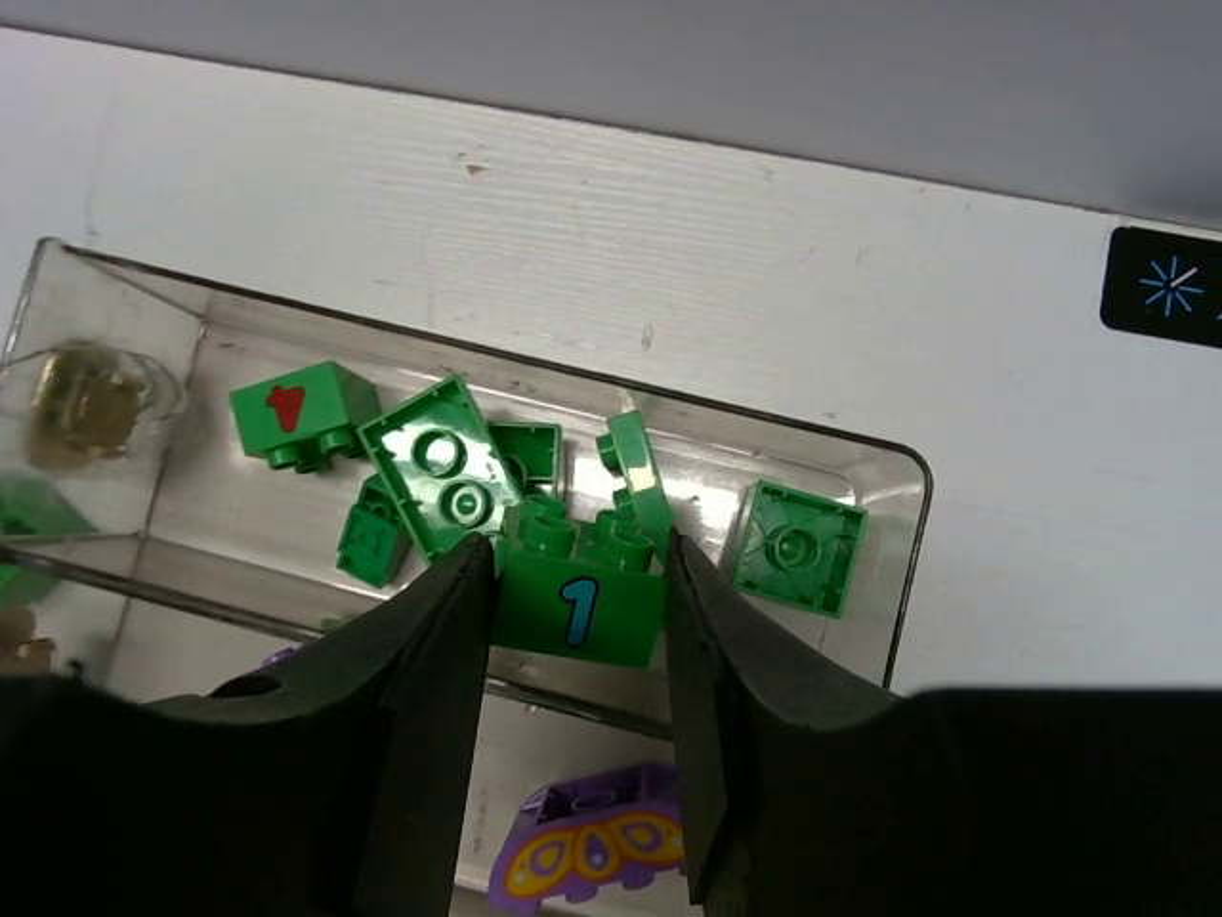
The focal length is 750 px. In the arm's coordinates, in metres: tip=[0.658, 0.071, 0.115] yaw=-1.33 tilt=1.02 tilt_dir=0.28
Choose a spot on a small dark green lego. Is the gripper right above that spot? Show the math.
Small dark green lego: pixel (447, 478)
Spot straight below the gripper: (579, 552)
Error right in the image ≈ -0.041 m
Error up in the image ≈ 0.020 m
Image right, in the arm's axes = (cos(yaw), sin(yaw)) = (cos(-1.33), sin(-1.33)) = (0.238, -0.971)
Image up, in the arm's axes = (-sin(yaw), cos(yaw)) = (0.971, 0.238)
Move = error right × image right + error up × image up = -0.041 × (0.238, -0.971) + 0.020 × (0.971, 0.238) = (0.010, 0.045) m
New position = tip + move = (0.658, 0.071) + (0.010, 0.045) = (0.668, 0.116) m
Distance to move = √(0.010² + 0.045²) = 0.046 m
Lined up (within 0.02 m)? 0.046 ≥ 0.02, so no
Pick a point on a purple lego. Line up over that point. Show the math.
Purple lego: pixel (583, 835)
Spot straight below the gripper: (579, 552)
Error right in the image ≈ -0.004 m
Error up in the image ≈ -0.074 m
Image right, in the arm's axes = (cos(yaw), sin(yaw)) = (cos(-1.33), sin(-1.33)) = (0.238, -0.971)
Image up, in the arm's axes = (-sin(yaw), cos(yaw)) = (0.971, 0.238)
Move = error right × image right + error up × image up = -0.004 × (0.238, -0.971) + (-0.074) × (0.971, 0.238) = (-0.073, -0.014) m
New position = tip + move = (0.658, 0.071) + (-0.073, -0.014) = (0.585, 0.057) m
Distance to move = √((-0.073)² + (-0.014)²) = 0.074 m
Lined up already (within 0.02 m)? 0.074 ≥ 0.02, so no
